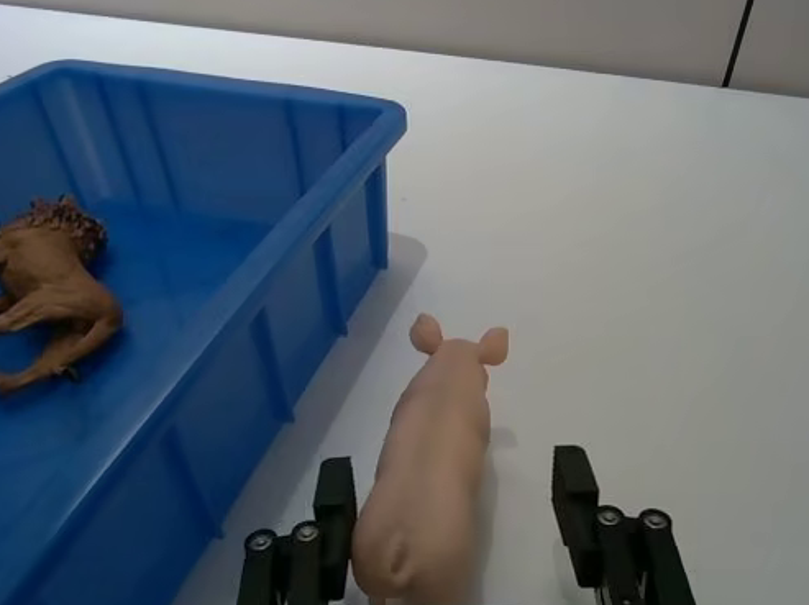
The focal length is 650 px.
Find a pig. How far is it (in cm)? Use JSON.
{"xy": [429, 466], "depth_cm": 15.8}
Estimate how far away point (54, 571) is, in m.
0.12
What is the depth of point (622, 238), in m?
0.32
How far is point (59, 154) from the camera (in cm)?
30.3
